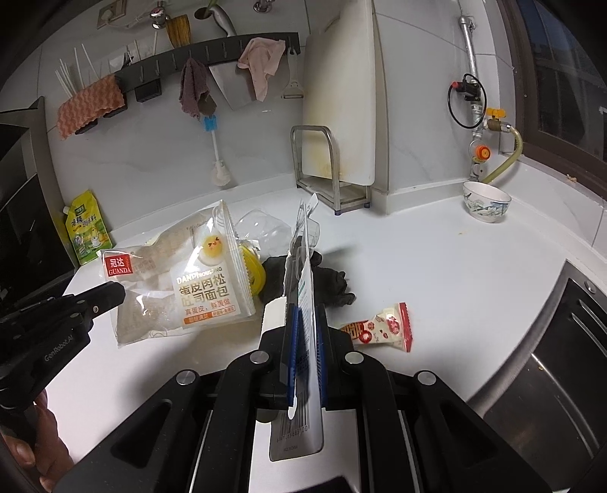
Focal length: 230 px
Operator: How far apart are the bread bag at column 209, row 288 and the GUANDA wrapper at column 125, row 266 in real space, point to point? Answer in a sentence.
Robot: That's roughly 7.7 cm.
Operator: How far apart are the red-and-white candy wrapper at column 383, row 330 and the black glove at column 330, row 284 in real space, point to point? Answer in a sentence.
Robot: That's roughly 8.5 cm.
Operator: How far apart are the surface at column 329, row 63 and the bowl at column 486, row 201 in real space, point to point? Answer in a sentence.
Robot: That's roughly 40.1 cm.
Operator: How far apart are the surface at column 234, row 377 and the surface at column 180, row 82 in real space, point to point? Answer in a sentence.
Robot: That's roughly 59.7 cm.
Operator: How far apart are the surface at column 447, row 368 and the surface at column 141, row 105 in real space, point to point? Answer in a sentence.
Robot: That's roughly 71.3 cm.
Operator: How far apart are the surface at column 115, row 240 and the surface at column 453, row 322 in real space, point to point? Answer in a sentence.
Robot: That's roughly 73.3 cm.
